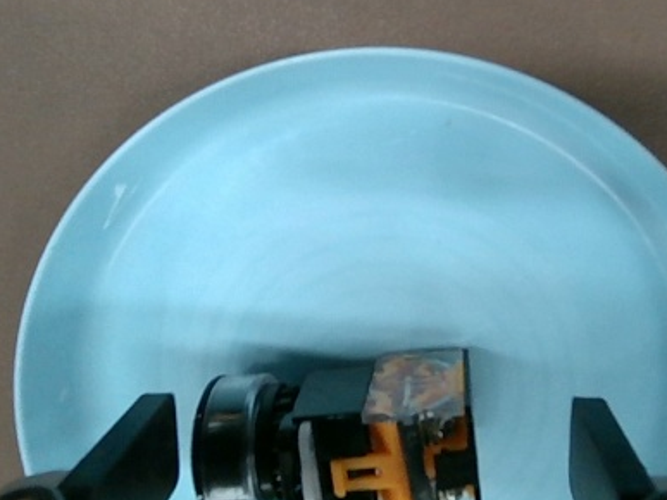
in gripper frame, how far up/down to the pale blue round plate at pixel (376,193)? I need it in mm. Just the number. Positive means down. -58
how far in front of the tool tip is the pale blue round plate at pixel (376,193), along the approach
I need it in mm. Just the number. 13
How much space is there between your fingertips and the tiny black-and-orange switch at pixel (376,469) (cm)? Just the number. 1.3
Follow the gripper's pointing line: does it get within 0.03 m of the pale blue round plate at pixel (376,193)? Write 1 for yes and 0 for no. 0
